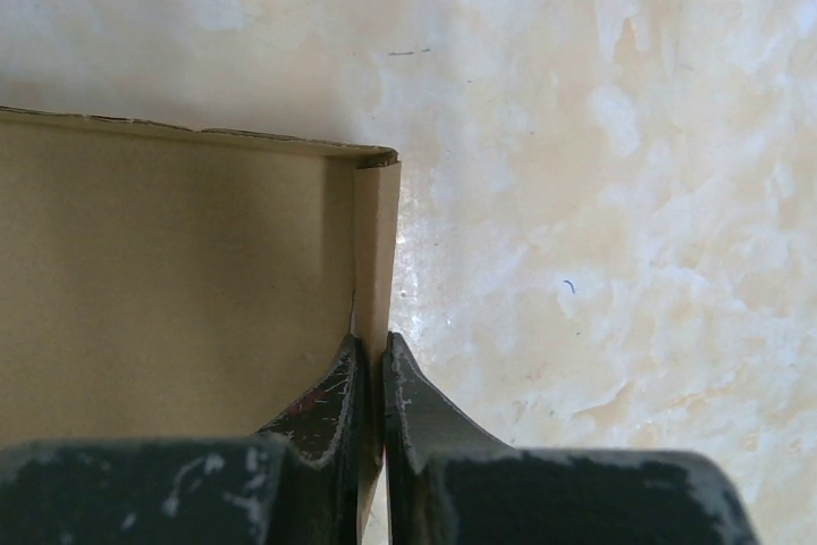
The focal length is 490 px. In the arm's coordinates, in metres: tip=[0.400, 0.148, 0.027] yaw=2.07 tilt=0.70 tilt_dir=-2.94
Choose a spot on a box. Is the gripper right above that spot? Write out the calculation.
Box: pixel (149, 256)
Going straight down, the gripper lands at: (373, 335)
Error right in the picture ≈ -0.063 m
Error up in the picture ≈ 0.029 m
Picture right, in the arm's axes = (cos(yaw), sin(yaw)) = (cos(2.07), sin(2.07)) = (-0.479, 0.878)
Picture up, in the arm's axes = (-sin(yaw), cos(yaw)) = (-0.878, -0.479)
Move = error right × picture right + error up × picture up = -0.063 × (-0.479, 0.878) + 0.029 × (-0.878, -0.479) = (0.005, -0.069) m
Goal = tip + move = (0.400, 0.148) + (0.005, -0.069) = (0.405, 0.079) m
Length of the move = √(0.005² + (-0.069)²) = 0.069 m
Lined up (within 0.02 m)? 0.069 ≥ 0.02, so no
